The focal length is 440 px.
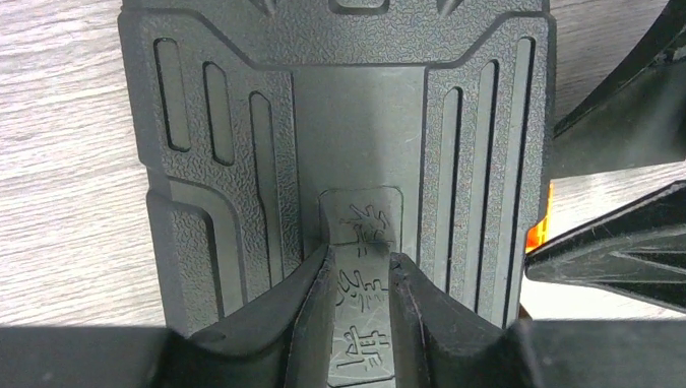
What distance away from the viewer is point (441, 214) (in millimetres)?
150

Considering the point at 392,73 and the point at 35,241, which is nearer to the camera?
the point at 392,73

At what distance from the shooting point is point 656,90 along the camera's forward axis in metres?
0.172

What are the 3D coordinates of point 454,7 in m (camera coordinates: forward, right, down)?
(0.131, 0.034, -0.056)

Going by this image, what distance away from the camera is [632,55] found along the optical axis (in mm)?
176

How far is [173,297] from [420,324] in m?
0.095

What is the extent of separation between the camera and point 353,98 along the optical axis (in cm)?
13.4

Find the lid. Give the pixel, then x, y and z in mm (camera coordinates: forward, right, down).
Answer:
(341, 92), at (133, 0, -30)

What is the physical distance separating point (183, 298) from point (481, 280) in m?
0.104

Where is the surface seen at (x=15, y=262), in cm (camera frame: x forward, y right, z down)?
(19.7, -14.3, 3.0)

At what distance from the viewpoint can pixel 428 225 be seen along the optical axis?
15.0 centimetres

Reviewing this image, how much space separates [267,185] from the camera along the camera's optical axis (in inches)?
5.43

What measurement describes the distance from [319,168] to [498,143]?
6.1 centimetres

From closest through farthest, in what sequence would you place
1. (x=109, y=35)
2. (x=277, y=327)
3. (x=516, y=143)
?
(x=277, y=327) → (x=516, y=143) → (x=109, y=35)

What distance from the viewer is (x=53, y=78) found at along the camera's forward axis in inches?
7.09

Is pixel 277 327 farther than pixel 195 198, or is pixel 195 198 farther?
pixel 195 198

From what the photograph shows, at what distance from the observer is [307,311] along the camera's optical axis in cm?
9.0

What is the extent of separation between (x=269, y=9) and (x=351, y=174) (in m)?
0.053
